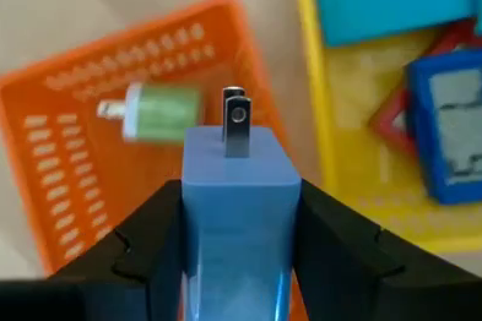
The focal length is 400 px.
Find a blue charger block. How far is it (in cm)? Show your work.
Position in the image: (241, 191)
Edge pixels: (188, 239), (292, 239)
Size in the image = 292 - 188 = 104 px
Real size ~ 2.4 cm
Depth = focal length * real size / size in the image = 400 * 2.4 / 104 = 9.2 cm
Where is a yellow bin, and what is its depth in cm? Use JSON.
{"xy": [371, 174], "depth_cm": 20.0}
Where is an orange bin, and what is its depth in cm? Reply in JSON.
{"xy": [87, 174], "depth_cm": 21.4}
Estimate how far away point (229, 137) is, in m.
0.10
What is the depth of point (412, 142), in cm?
18.1
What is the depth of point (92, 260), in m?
0.06
